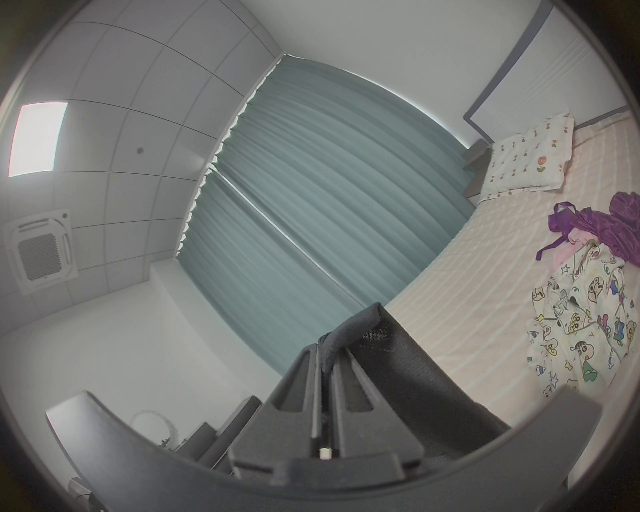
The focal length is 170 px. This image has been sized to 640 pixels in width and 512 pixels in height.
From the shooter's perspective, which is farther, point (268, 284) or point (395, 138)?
point (268, 284)

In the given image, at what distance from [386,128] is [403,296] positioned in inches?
54.35

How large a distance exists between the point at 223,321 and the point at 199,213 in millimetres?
1548

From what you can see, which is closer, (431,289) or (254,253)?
(431,289)

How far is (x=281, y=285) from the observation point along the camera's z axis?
1.821 meters

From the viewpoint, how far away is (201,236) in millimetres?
2077

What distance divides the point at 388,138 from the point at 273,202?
1223 millimetres

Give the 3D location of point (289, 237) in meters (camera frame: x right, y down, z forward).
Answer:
(-0.290, -0.184, 1.666)

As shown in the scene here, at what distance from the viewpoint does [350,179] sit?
4.612ft

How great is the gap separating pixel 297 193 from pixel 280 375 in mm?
2333

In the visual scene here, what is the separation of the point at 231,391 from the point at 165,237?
230.9 centimetres

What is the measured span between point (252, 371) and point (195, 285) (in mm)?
1509

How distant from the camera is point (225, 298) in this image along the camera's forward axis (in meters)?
2.135

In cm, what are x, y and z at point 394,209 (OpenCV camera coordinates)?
(62.5, -39.7, 134.9)

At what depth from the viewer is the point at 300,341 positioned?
1.913 metres

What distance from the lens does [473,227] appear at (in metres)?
0.792

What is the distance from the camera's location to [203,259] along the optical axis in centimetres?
213.7

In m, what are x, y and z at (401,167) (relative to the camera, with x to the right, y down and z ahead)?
(0.689, -0.747, 1.262)

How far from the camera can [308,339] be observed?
6.121ft

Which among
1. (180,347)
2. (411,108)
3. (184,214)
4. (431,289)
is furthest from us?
(184,214)

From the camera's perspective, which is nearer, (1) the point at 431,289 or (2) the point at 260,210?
(1) the point at 431,289

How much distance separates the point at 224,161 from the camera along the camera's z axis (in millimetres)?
1757

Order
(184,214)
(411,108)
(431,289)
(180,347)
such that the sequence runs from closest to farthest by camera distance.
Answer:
(431,289), (411,108), (180,347), (184,214)
